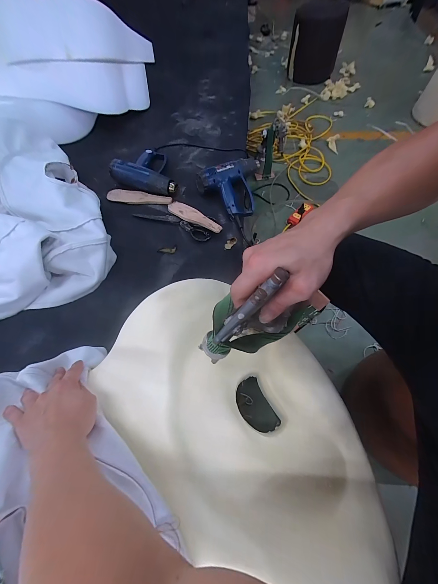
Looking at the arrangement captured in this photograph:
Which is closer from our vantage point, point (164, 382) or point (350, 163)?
point (164, 382)

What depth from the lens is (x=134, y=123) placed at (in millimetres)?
1053

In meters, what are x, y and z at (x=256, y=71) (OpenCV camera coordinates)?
(0.332, -1.966, 2.011)

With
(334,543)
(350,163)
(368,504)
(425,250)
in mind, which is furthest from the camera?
(350,163)

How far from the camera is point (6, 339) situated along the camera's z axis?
1.864ft

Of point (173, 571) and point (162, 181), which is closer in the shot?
point (173, 571)

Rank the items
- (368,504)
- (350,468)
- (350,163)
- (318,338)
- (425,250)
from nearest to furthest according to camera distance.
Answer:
(368,504)
(350,468)
(318,338)
(425,250)
(350,163)

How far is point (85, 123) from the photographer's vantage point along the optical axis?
100.5 cm

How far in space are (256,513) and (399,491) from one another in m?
0.58

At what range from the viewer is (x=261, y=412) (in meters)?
0.75

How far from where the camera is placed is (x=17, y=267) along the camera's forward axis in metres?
0.52

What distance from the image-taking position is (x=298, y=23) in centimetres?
144.2

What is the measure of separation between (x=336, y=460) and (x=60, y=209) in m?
0.88

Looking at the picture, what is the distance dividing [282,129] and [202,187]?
757mm

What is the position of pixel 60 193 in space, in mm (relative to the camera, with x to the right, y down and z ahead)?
(-433, -270, 618)

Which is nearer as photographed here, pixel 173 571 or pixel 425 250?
pixel 173 571

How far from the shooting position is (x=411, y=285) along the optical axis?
43.4 centimetres

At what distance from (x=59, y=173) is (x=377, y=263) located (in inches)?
36.30

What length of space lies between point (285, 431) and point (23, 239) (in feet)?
2.44

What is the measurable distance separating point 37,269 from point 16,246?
9.0 cm

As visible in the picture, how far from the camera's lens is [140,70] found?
3.420 ft

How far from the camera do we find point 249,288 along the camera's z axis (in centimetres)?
25.4

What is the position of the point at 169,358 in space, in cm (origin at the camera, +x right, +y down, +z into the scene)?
(-9.5, 12.9, 43.6)
